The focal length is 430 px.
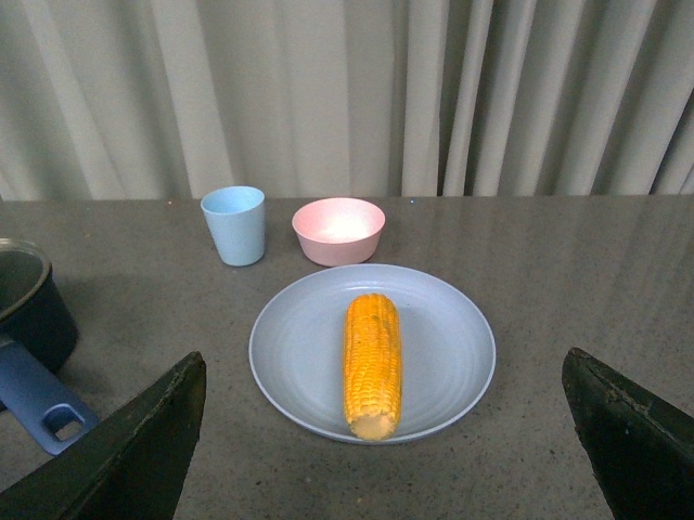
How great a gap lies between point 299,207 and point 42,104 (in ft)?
1.407

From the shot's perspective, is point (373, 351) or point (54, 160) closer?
point (373, 351)

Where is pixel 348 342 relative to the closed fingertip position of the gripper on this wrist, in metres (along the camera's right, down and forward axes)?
(-0.007, 0.043, 0.265)

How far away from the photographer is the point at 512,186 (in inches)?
28.62

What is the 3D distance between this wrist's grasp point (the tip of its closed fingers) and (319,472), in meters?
0.259

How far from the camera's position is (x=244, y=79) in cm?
63.5

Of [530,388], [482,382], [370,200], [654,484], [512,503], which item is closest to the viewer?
[654,484]

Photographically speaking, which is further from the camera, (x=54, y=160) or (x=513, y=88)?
(x=54, y=160)

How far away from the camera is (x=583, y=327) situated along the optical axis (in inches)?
17.73

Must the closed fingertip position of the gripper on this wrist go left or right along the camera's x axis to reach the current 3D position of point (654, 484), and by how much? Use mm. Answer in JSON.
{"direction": "right", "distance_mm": 45}

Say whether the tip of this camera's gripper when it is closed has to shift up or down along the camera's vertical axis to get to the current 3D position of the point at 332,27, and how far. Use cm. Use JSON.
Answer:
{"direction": "up", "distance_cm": 33.4}

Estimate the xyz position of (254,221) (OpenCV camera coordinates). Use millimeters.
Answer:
(-112, -53, 520)

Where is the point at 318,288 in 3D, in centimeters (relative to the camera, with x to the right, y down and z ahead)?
(-3.2, 2.6, 47.5)

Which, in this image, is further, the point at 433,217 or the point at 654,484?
the point at 433,217

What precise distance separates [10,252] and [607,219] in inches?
30.31

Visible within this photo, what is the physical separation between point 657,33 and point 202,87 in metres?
0.640

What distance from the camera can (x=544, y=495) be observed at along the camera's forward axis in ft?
0.999

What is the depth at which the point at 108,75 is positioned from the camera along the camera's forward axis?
1.999 ft

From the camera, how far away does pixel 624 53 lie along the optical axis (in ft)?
1.917

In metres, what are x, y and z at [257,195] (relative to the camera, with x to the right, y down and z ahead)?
(-0.113, -0.088, 0.547)

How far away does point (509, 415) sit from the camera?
36.0 centimetres

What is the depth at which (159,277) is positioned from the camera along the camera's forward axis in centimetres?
53.5

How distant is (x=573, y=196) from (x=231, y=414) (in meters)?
0.644

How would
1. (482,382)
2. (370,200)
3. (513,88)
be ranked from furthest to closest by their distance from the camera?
(370,200) > (513,88) > (482,382)

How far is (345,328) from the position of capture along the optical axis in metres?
0.395

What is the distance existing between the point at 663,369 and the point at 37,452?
0.547 meters

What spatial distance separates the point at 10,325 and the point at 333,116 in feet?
1.533
